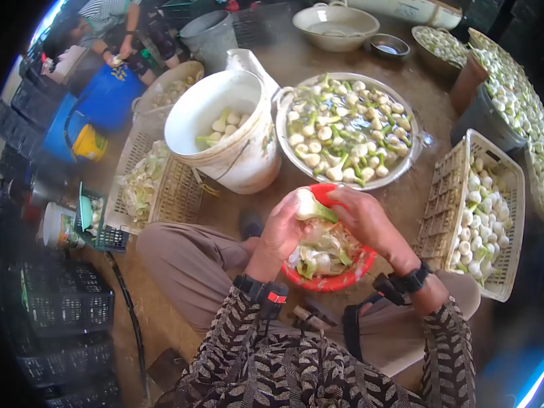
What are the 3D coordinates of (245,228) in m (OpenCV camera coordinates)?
(-0.103, 0.093, 0.788)

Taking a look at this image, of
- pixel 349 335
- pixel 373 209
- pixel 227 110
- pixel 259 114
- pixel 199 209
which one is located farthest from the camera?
pixel 199 209

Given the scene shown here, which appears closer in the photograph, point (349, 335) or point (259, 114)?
point (349, 335)

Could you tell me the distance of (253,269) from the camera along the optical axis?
0.355 metres

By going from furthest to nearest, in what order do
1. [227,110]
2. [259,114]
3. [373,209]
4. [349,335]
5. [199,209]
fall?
[199,209]
[227,110]
[259,114]
[349,335]
[373,209]

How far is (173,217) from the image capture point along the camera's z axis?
72.2 centimetres

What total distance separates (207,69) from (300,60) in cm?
51.2

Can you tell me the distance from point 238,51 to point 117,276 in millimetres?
1268

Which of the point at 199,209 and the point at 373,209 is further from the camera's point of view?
the point at 199,209

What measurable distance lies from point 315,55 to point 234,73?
2.062 feet

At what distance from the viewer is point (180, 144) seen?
2.025 feet

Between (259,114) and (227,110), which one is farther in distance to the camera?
(227,110)

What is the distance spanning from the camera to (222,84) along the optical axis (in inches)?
23.67

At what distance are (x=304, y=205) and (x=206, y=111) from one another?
0.526 meters

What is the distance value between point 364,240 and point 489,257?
0.559 m

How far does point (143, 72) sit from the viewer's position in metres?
1.056

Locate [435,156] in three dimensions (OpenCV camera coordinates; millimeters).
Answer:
(727, -226, 710)

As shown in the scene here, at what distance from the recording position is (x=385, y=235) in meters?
0.272

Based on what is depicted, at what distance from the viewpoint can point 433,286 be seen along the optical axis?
0.785ft

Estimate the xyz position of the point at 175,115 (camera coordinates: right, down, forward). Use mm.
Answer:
(-303, -269, 548)

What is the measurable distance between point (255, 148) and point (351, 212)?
36.0 cm

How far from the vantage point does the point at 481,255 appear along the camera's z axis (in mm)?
383

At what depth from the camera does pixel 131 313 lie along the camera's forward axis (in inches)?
33.32
